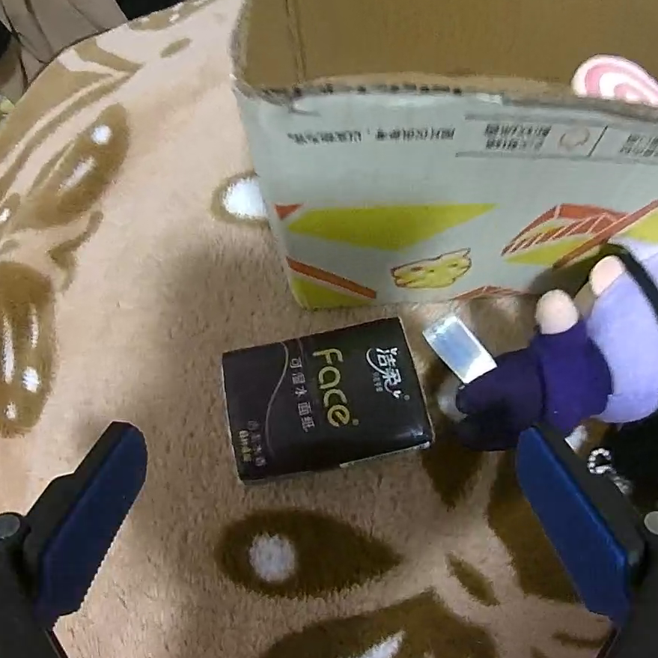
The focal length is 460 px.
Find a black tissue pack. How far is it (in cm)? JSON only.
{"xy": [323, 398], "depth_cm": 14.5}
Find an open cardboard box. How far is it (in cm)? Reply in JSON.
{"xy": [488, 167], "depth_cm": 10.4}
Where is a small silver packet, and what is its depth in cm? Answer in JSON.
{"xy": [458, 346], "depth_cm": 13.3}
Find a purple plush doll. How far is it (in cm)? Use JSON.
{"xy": [623, 353], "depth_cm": 12.1}
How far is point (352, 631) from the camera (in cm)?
13.4
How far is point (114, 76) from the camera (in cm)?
27.6
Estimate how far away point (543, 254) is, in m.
0.145
